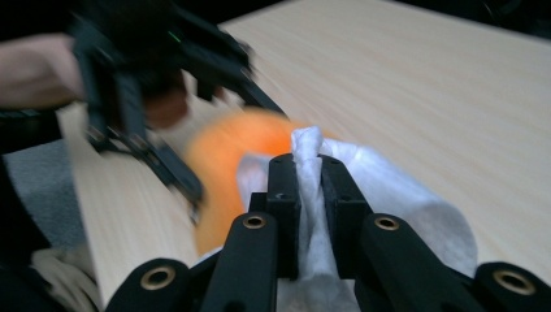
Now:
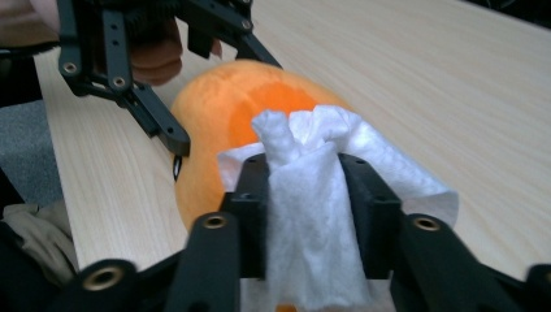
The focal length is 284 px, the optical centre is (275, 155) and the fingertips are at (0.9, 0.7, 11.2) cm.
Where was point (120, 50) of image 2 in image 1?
[134, 109]
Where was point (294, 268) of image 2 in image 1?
out of view
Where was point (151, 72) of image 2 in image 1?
[162, 121]
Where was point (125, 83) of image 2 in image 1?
[141, 140]
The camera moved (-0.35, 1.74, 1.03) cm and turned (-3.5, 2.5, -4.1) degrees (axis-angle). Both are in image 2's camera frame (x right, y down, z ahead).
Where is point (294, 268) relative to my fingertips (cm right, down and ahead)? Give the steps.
In image 1: out of view, so can't triangulate
Depth by eye ≈ 7.7 cm
Right of the camera = (x - centre x) × depth / focal length = (294 - 275) × 7.7 / 284 = 0.5 cm
Down from the camera = (y - centre y) × depth / focal length = (268 - 155) × 7.7 / 284 = 3.1 cm
From the fingertips = (right, down, depth) - fingertips = (0.5, 3.1, 7.7) - (0.9, 0.7, 11.2) = (-0.4, 2.4, -3.5) cm
Between the fingers? maybe
